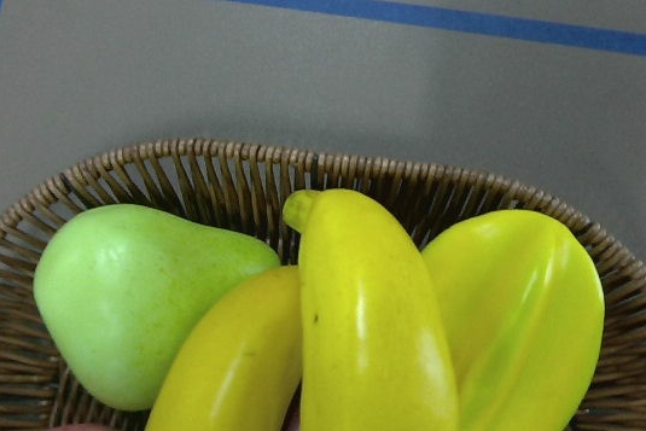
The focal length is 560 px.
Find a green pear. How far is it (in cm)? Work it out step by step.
Location: (135, 290)
Edges: (65, 361), (191, 222)
Apparent span = sqrt((191 - 65)**2 + (361 - 222)**2) = 188 px
Real span ~ 6.6 cm
Distance = focal length * real span / apparent span = 560 * 6.6 / 188 = 19.7 cm
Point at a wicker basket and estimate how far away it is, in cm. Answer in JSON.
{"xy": [220, 162], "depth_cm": 22.5}
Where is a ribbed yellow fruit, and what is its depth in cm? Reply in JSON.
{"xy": [521, 326], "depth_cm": 16.1}
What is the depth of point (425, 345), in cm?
13.1
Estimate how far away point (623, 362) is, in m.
0.226
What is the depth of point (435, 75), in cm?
27.7
